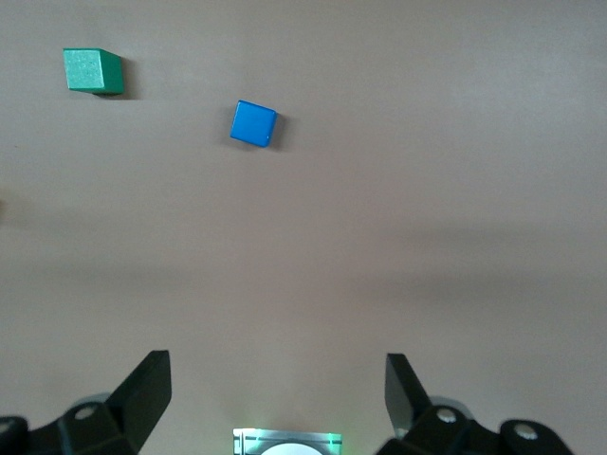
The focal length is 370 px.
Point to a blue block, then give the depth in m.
(x=252, y=124), 0.479 m
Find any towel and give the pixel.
No towel in view, so I can't say.
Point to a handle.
I don't see any handle in this image.
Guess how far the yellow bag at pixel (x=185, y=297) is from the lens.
I can't answer that: there isn't a yellow bag in the photo.
